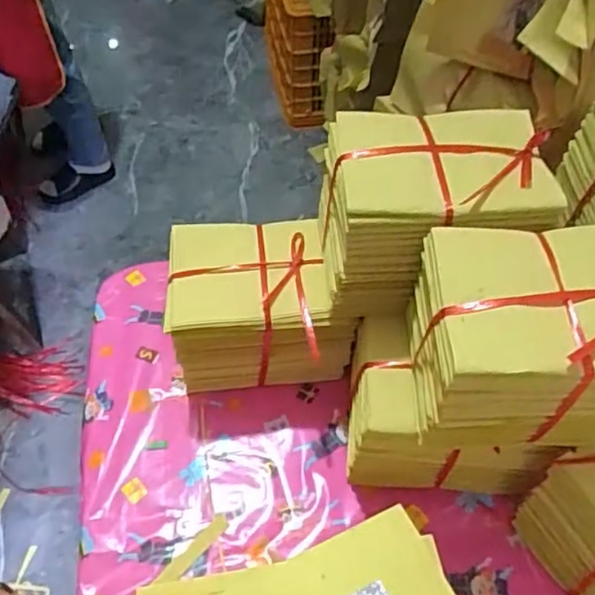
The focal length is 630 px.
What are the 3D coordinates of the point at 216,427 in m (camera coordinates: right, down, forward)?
(-0.080, 0.128, 0.625)

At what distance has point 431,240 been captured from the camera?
0.442m

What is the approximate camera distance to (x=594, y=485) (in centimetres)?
44.9

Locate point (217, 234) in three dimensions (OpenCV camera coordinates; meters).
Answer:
(-0.076, -0.059, 0.601)

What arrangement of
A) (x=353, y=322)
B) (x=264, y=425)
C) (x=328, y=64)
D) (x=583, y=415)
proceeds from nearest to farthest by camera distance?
(x=583, y=415) → (x=353, y=322) → (x=264, y=425) → (x=328, y=64)

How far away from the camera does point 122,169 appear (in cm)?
182.4

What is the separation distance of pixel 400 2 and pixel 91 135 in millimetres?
916

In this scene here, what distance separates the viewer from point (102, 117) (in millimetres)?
2154

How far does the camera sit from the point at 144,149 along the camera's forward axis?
1.896 meters

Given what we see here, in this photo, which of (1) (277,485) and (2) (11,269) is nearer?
(1) (277,485)

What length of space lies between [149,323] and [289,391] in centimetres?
17.3

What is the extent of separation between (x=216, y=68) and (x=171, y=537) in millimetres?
1751

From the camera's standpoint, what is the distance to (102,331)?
0.691 m

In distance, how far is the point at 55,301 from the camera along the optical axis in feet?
5.361

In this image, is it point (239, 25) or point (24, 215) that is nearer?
point (24, 215)

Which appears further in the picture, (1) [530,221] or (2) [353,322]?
(2) [353,322]

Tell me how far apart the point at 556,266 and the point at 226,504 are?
1.158ft

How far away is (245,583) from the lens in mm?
467

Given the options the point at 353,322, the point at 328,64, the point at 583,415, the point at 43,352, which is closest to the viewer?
the point at 583,415

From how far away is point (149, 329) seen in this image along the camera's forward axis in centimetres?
68.7

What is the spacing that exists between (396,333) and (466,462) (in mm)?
120

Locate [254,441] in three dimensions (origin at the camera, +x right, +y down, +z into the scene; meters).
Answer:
(-0.042, 0.140, 0.616)

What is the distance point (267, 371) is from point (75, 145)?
4.361 feet
